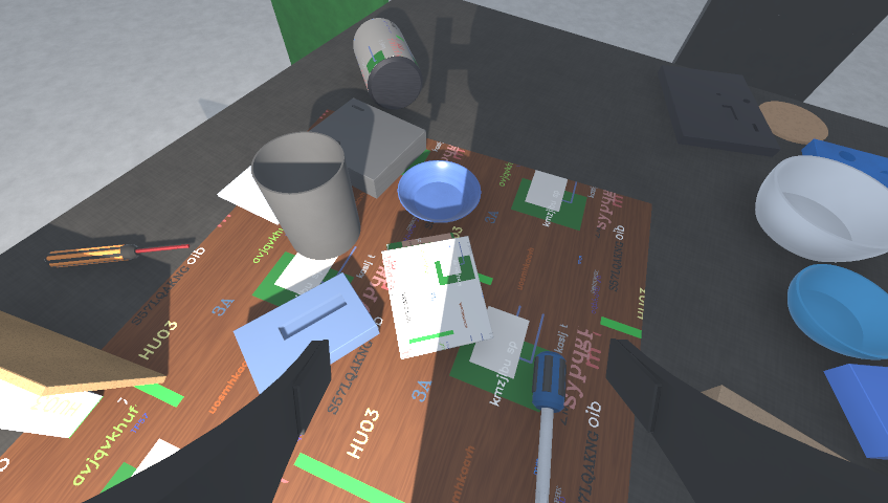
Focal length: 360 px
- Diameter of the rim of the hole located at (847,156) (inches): 0.8
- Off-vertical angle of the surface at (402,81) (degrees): 0
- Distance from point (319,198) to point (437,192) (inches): 6.0
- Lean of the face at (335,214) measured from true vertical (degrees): 1
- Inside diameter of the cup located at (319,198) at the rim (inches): 2.9
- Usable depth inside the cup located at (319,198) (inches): 3.7
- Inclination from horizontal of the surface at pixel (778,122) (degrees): 0
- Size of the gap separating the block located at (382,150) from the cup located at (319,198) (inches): 1.1
